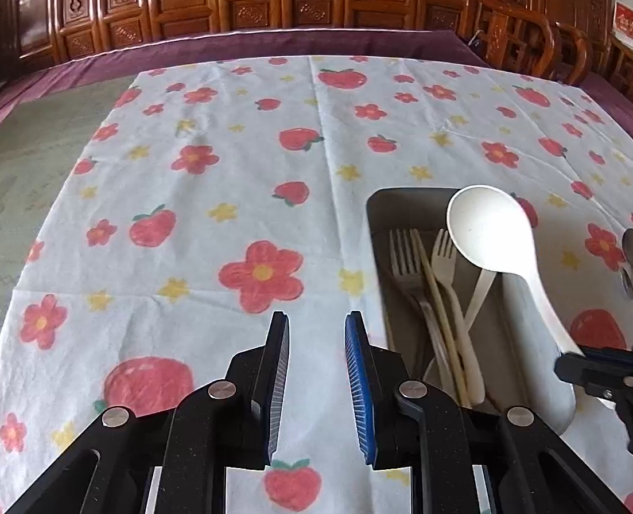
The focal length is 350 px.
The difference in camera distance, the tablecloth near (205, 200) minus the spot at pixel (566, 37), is -33 centimetres.
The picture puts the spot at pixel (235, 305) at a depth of 27 centimetres.
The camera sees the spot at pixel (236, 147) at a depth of 40 centimetres.
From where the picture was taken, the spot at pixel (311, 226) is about 32 centimetres away.
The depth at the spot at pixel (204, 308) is 27 centimetres.
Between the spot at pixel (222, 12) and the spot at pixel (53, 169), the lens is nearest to the spot at pixel (53, 169).
